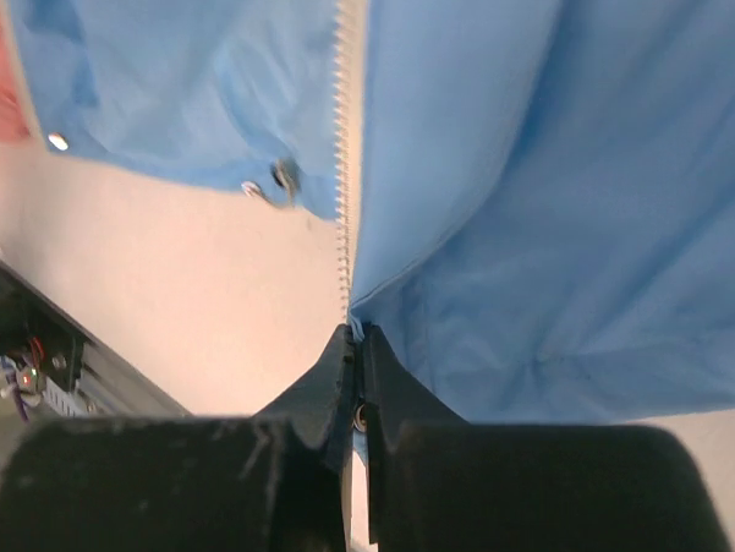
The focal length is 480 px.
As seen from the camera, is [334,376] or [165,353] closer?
[334,376]

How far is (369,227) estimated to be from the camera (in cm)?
14.8

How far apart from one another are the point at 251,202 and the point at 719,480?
29.7 cm

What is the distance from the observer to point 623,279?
0.195 m

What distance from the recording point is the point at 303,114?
0.857 feet

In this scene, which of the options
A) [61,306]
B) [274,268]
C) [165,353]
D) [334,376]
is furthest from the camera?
[61,306]

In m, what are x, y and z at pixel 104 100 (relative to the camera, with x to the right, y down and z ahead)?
(-0.187, -0.124, 0.335)

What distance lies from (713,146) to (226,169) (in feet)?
0.853

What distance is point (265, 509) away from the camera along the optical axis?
3.0 centimetres

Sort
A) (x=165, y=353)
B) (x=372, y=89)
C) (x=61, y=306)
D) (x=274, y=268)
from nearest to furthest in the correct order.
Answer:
1. (x=372, y=89)
2. (x=274, y=268)
3. (x=165, y=353)
4. (x=61, y=306)

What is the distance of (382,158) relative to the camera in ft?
0.491

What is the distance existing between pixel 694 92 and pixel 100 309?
18.04 inches

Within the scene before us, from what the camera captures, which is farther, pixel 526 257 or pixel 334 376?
pixel 526 257

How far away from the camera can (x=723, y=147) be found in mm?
170

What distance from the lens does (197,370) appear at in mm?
377

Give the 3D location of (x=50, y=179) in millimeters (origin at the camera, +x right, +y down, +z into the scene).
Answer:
(-300, -92, 446)

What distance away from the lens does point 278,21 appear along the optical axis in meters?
0.251

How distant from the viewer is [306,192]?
29.0 centimetres

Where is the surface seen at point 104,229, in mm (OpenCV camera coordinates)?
(-230, -41, 413)

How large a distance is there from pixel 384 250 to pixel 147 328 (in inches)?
12.72

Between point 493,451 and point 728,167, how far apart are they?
0.628 feet

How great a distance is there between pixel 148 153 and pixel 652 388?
0.339 m

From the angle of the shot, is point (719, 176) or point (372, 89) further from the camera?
point (719, 176)
